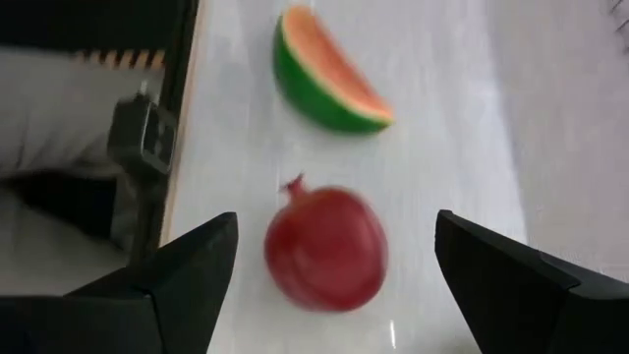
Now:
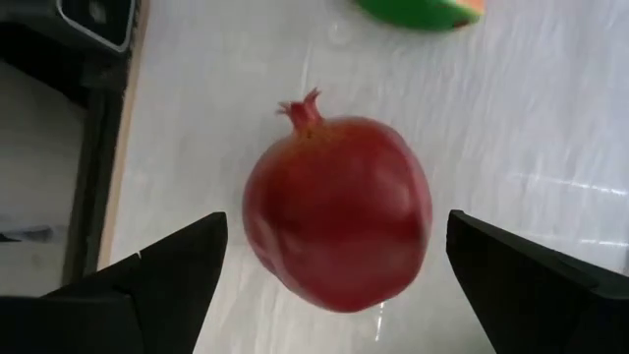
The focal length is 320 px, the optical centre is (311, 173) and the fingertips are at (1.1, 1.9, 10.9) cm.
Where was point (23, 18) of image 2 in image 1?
[120, 159]
